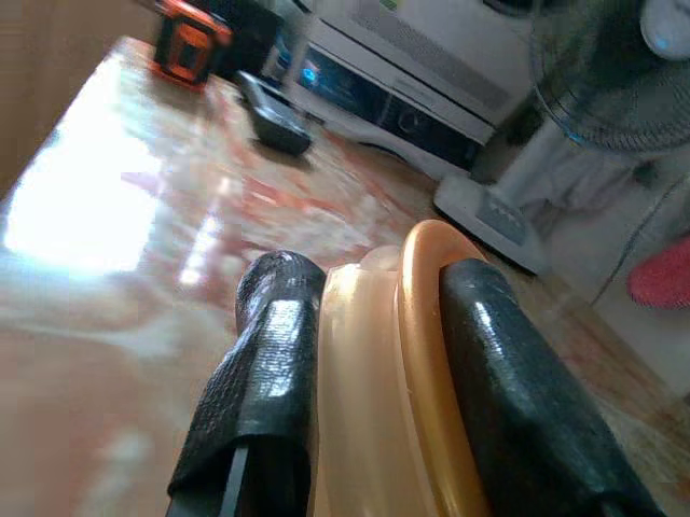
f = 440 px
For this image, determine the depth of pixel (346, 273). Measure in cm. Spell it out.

Nine centimetres

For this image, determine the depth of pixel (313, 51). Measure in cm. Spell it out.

Eighty-two centimetres

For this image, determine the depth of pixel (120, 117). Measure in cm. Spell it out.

Forty-two centimetres

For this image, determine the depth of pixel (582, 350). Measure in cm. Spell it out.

Sixty-six centimetres

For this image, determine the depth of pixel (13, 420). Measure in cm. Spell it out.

Seventeen centimetres

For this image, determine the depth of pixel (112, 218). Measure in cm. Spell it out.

Twenty-nine centimetres

